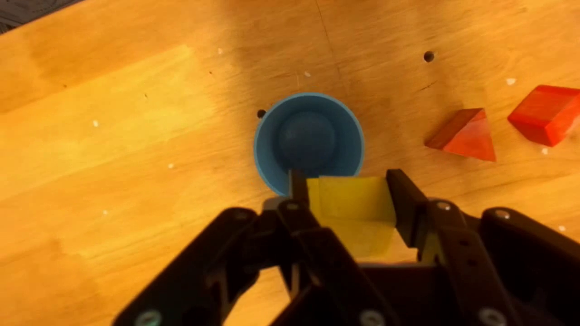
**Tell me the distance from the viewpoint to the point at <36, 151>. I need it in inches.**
The point at <36, 151> sits about 13.5 in away.

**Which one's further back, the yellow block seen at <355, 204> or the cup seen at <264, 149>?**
The cup sits farther back.

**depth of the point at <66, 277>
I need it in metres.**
Estimated at 0.362 m.

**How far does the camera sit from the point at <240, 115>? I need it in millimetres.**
I'd estimate 325 mm.

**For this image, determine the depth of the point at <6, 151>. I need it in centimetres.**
Approximately 34.5 cm.

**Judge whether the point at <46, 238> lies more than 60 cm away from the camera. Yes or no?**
No

